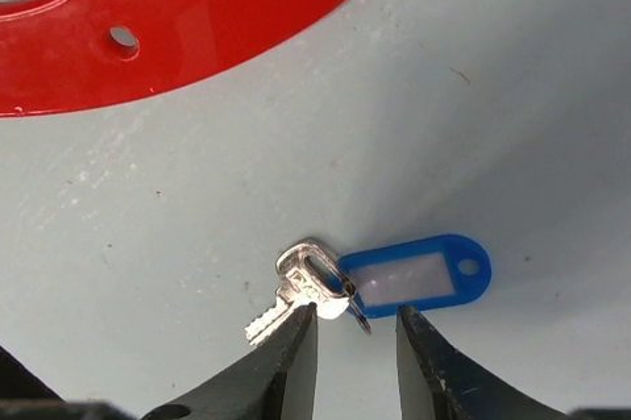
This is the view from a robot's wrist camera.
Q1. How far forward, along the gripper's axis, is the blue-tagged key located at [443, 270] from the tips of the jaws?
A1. 0.01 meters

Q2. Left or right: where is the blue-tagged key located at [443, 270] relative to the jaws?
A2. Right

